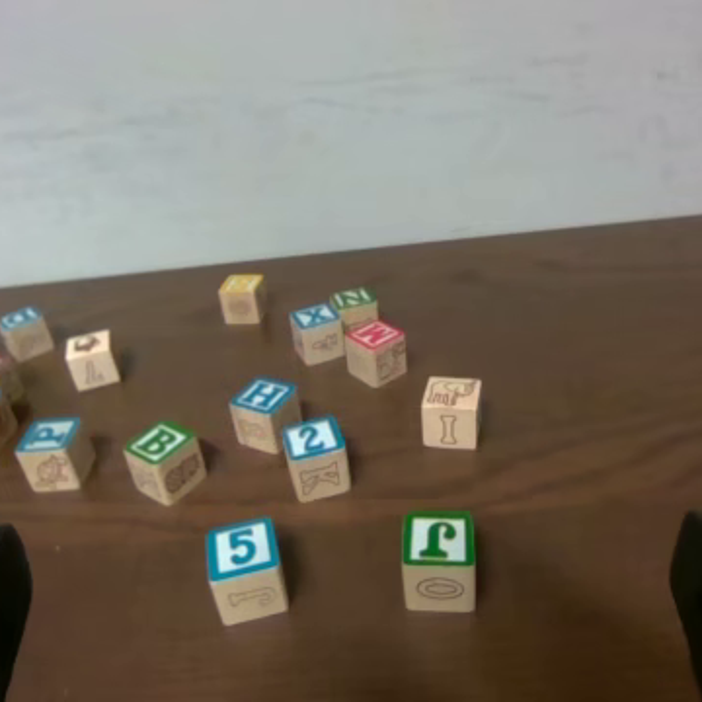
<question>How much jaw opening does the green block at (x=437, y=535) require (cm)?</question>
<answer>2.9 centimeters</answer>
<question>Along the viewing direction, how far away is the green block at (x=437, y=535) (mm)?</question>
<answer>271 millimeters</answer>
